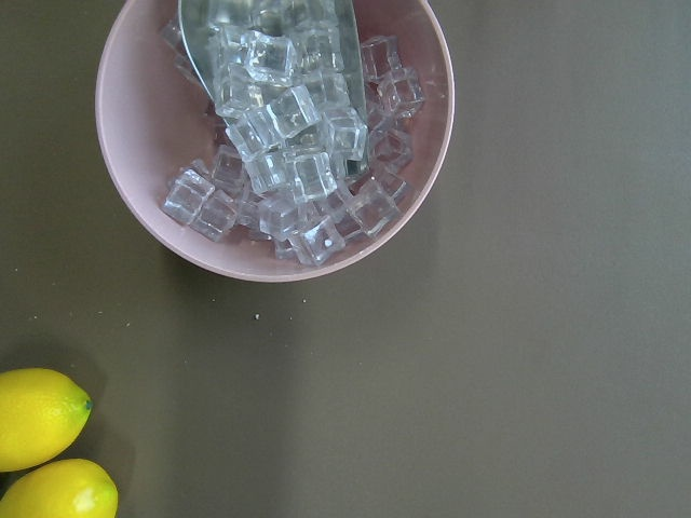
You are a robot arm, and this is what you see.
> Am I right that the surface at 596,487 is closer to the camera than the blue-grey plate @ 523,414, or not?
no blue-grey plate in this image
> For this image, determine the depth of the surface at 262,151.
28.5 cm
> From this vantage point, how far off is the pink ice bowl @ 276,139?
28.1 cm
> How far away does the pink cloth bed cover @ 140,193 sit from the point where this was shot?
no pink cloth bed cover in view
